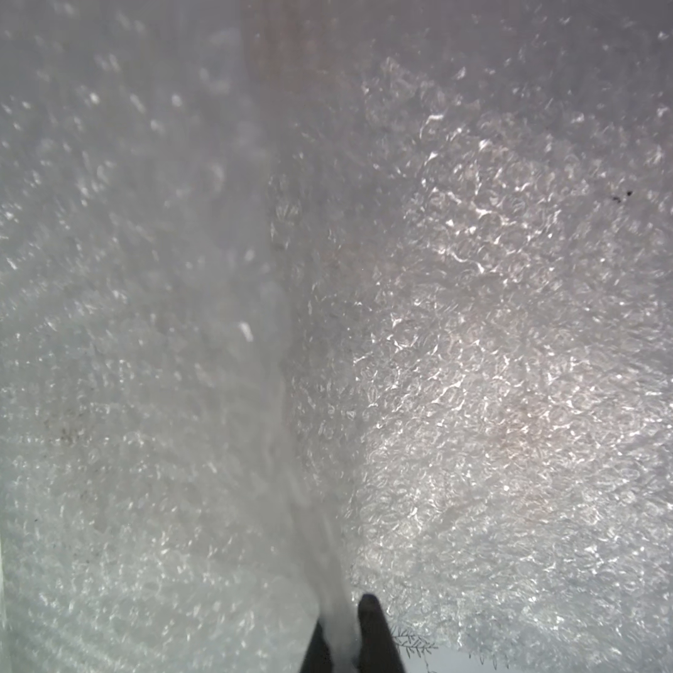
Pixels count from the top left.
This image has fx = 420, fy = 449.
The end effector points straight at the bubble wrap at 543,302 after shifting four inches to the right and one inch up.
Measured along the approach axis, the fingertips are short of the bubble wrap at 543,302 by six inches.
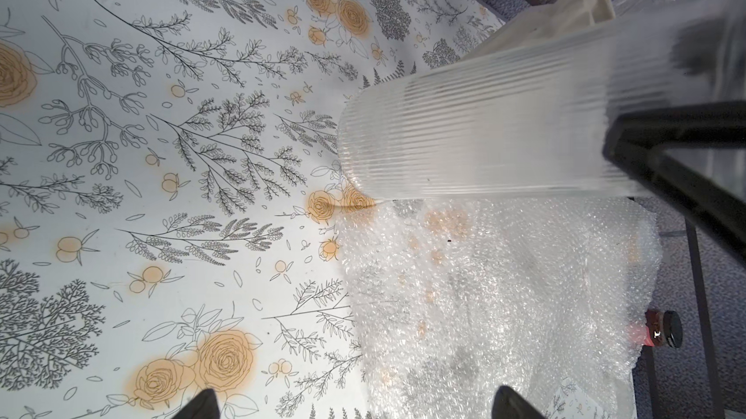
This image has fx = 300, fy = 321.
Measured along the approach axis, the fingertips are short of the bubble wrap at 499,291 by ten inches.
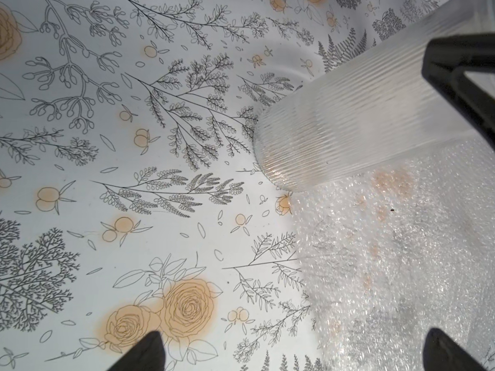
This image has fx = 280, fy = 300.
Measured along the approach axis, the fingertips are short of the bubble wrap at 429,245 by ten inches.
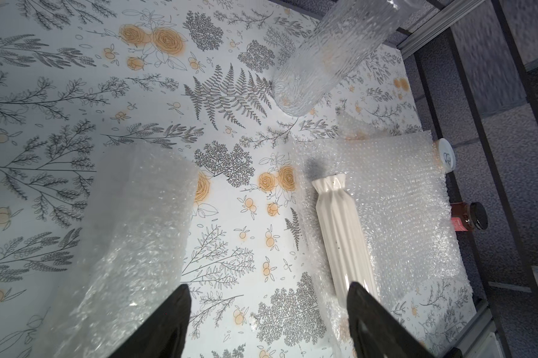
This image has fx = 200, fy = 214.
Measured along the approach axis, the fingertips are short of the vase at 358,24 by eight inches.
